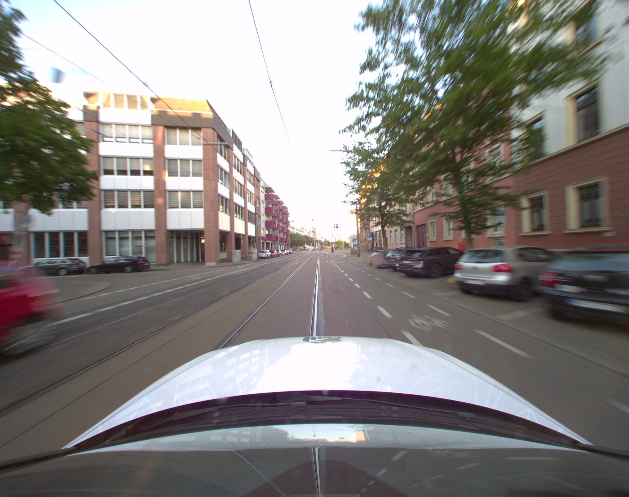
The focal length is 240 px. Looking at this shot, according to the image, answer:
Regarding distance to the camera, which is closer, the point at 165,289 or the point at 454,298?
the point at 454,298

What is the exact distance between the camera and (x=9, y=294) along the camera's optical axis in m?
3.49

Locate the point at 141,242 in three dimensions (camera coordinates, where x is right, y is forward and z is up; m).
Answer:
(-18.51, 24.57, 0.50)

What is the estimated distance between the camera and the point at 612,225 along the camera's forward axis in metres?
8.40

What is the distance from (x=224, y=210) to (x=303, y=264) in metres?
13.2

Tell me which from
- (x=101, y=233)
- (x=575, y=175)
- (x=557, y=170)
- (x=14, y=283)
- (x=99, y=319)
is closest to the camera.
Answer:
(x=14, y=283)

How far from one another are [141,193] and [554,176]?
32039 mm

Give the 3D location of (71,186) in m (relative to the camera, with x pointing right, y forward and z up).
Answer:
(-13.81, 13.16, 3.32)

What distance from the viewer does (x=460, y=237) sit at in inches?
688

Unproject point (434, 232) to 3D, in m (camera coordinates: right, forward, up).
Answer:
(10.77, 22.01, 1.36)

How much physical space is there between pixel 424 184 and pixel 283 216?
6125 cm

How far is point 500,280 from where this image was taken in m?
6.19

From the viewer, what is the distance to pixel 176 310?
6.13 m

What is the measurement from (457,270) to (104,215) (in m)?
30.7

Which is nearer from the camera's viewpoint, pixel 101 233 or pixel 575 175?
pixel 575 175

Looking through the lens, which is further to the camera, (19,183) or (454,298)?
(19,183)

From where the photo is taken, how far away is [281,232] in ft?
223

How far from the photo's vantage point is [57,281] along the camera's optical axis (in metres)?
4.24

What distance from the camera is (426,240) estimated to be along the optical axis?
23.5m

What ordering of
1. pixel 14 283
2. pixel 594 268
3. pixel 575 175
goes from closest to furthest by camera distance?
pixel 14 283 < pixel 594 268 < pixel 575 175

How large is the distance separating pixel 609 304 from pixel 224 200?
30489mm

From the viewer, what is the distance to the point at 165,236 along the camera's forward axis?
2440 cm

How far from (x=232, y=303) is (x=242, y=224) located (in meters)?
29.9
